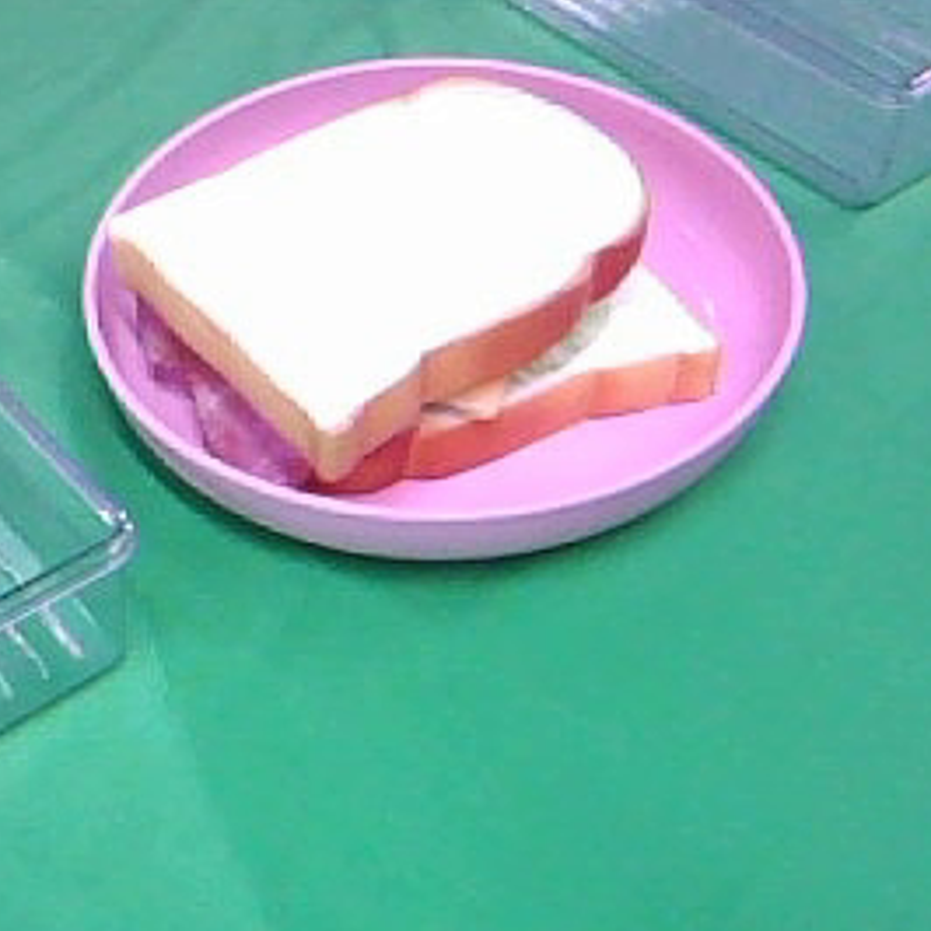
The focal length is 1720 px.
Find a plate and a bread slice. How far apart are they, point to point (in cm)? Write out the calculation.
Plate: pixel (722, 250), depth ≈ 53.2 cm
Bread slice: pixel (397, 257), depth ≈ 49.6 cm
Difference across the image ≈ 10.2 cm
Depth difference = 53.2 − 49.6 = 3.6 cm
Straight-line distance = √(difference across the image² + depth difference²) = √(10.2² + 3.6²) = 10.8 cm
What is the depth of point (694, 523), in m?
0.487
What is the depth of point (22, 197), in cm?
59.0
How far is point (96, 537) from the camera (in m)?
0.443
